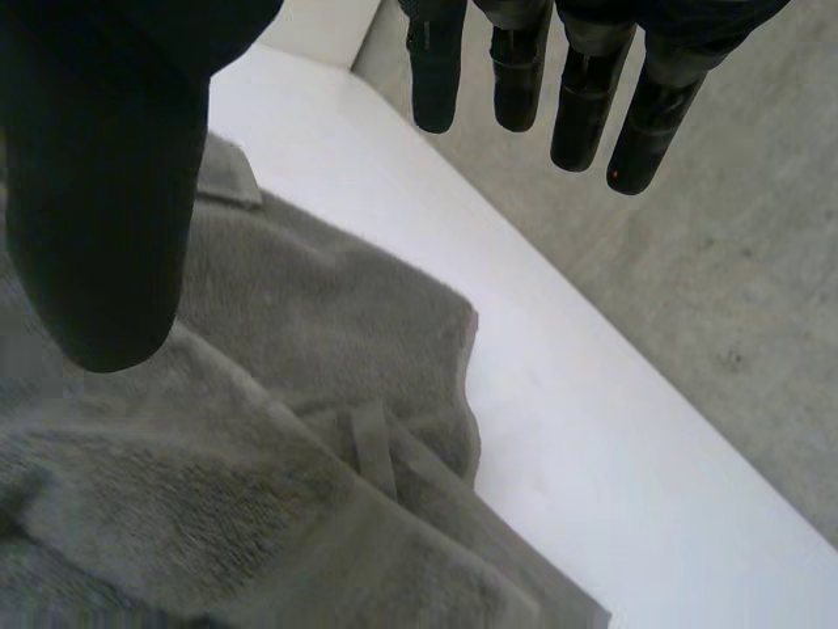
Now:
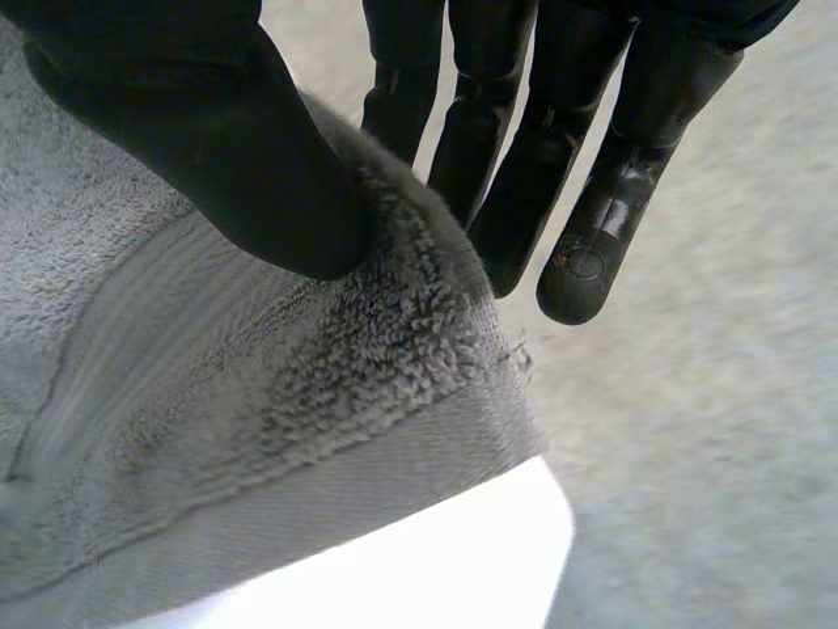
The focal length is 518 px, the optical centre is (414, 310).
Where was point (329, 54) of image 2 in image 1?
[560, 192]
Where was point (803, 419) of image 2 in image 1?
out of view
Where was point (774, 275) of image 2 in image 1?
out of view
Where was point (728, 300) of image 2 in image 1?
out of view
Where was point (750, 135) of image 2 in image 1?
out of view
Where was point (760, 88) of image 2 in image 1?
out of view
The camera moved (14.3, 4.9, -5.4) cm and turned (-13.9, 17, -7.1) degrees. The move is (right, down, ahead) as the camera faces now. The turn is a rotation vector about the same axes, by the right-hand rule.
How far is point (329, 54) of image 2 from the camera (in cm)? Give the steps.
Match in image 1: (560, 192)
Lens distortion: small
Corrected for the turn = (560, 192) rotated by (13.9, -17, 7.1) degrees = (430, 68)
Parallax in x = 430 − 329 = 101 px
Pixels from centre = 430 − 414 = 16 px
Depth = (focal length × move right − pixels from centre × move ahead) / parallax = (518 × 14.3 − 16 × (-5.4)) / 101 = (7407.4 − (-86.4)) / 101 = 7493.8 / 101 = 74.2 cm
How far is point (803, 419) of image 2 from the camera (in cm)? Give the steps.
Match in image 1: out of view, so can't triangulate
Estimated depth ≈ 57.5 cm
